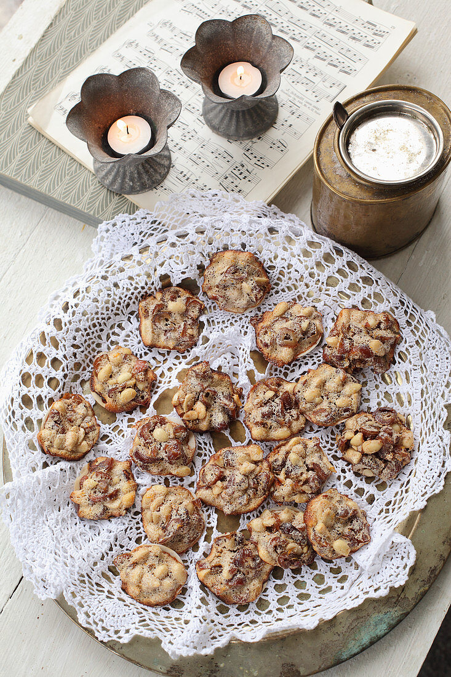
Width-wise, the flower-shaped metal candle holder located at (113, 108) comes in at 4 inches.
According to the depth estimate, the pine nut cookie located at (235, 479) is 28 inches from the camera.
